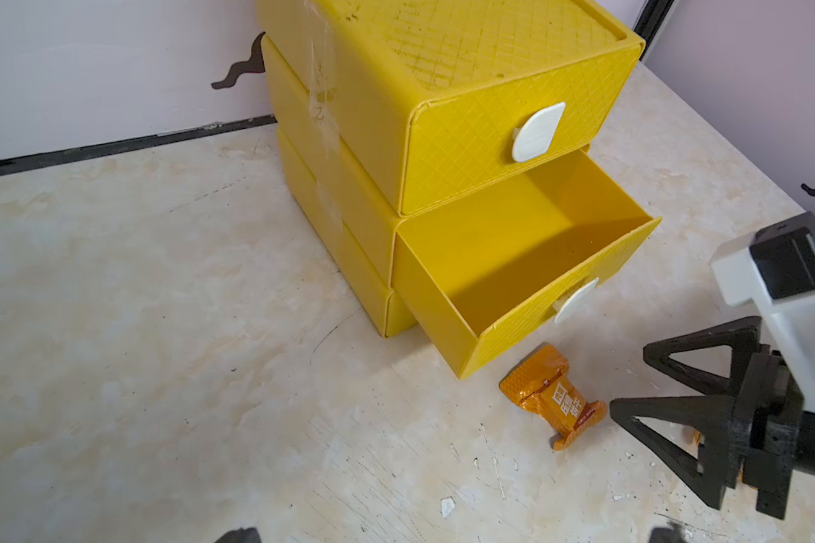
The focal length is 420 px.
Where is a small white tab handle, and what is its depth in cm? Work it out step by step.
Pixel: (536, 135)
Edges: (512, 156), (563, 113)
Span in pixels = √((563 - 512)² + (156 - 113)²) = 67 px
True span ≈ 4.1 cm
Depth = focal length × true span / span in pixels = 420 × 4.1 / 67 = 25.7 cm
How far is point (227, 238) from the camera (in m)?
0.401
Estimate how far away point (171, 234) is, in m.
0.391
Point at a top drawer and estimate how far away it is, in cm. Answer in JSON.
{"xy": [428, 54], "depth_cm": 21.8}
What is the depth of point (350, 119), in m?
0.245
